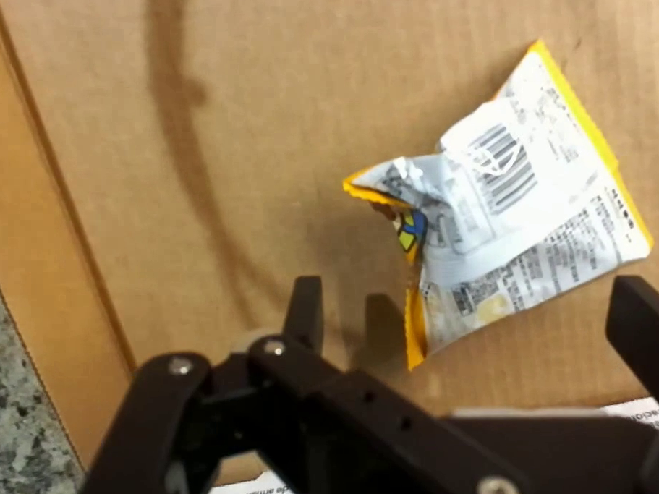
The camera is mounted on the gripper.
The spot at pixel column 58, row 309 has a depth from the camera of 19 centimeters.
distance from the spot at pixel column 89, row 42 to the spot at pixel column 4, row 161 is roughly 5 centimeters
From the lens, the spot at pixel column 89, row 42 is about 19 centimeters away.
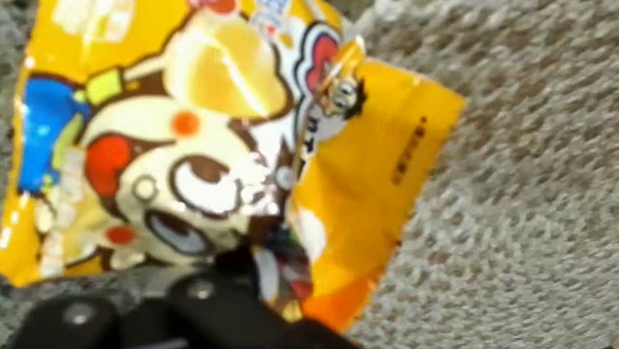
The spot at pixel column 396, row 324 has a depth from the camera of 32 centimeters.
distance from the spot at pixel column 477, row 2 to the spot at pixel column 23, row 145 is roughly 13 centimeters
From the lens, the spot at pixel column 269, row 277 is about 14 centimeters away.
